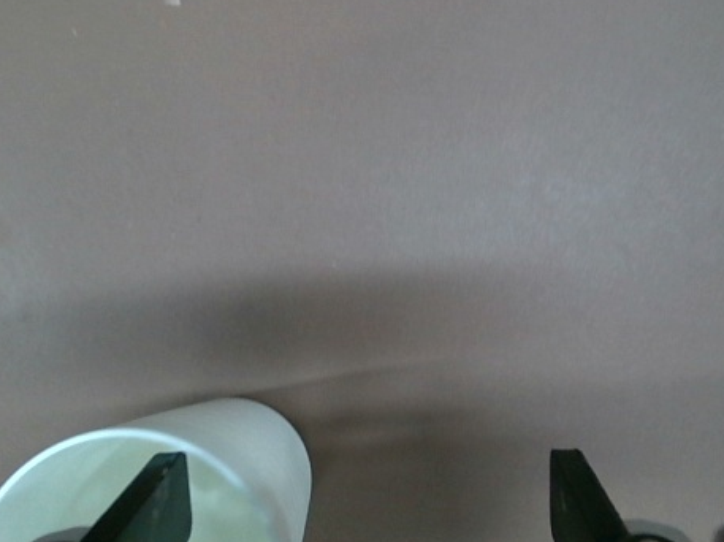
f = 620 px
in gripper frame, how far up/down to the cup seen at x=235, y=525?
Go 4.8 cm down.
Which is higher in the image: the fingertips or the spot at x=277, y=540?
The fingertips are higher in the image.
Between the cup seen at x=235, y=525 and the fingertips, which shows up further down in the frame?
In the frame, the cup seen at x=235, y=525 appears further down.
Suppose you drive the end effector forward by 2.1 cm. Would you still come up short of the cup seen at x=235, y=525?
Yes.
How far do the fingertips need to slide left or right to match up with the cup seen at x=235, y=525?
About 5.0 cm to the left.
